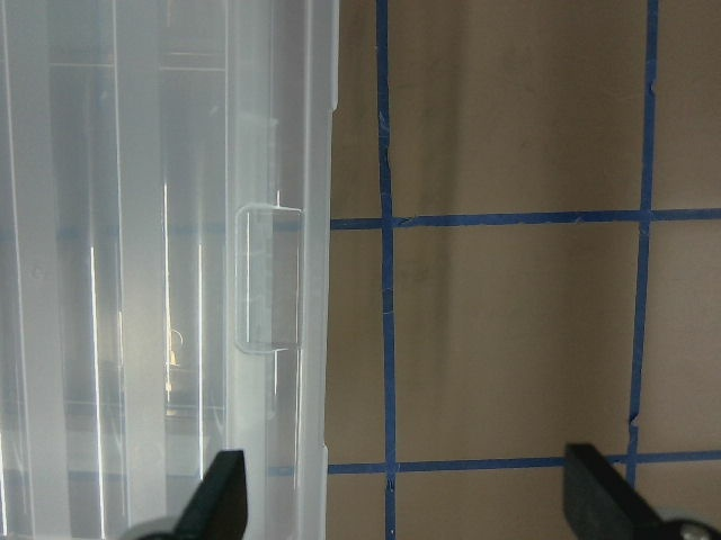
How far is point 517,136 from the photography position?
18.49 inches

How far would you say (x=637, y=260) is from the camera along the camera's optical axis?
0.49m

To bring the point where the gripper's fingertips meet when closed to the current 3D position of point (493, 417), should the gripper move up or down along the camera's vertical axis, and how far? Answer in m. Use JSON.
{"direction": "down", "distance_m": 0.086}

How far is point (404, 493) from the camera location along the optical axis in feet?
1.71

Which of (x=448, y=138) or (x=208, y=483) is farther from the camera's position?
(x=448, y=138)

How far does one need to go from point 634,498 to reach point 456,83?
40.9 centimetres

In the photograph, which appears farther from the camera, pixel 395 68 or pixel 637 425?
pixel 637 425

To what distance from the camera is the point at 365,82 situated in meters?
0.46

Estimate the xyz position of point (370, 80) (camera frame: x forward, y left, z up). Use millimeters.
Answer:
(461, -6, 167)

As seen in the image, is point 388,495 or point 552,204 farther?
point 388,495

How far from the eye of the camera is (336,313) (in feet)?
1.61

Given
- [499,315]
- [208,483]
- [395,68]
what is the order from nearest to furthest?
[208,483] → [395,68] → [499,315]

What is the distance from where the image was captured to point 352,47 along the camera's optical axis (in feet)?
1.50

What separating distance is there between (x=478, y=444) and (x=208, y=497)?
437 mm

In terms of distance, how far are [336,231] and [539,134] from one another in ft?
0.66

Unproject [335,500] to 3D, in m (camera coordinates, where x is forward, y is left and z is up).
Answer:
(0.520, 0.027, -0.229)

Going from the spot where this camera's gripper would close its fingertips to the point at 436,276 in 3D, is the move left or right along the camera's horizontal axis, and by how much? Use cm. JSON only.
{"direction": "right", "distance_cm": 5.7}

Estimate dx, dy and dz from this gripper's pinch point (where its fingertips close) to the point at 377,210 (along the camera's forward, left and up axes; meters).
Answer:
(0.318, -0.002, 0.112)

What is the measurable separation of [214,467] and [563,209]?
42.5cm

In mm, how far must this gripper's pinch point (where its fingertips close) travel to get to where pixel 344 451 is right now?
373

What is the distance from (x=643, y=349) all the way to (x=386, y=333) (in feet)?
0.81

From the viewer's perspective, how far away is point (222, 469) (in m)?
0.13

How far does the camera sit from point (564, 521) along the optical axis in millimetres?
527

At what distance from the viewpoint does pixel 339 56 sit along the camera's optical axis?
1.500ft

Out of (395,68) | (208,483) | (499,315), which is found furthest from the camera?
(499,315)

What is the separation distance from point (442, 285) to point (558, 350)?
0.13 metres

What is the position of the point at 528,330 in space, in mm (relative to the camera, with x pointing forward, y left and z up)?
(497, -157, -57)
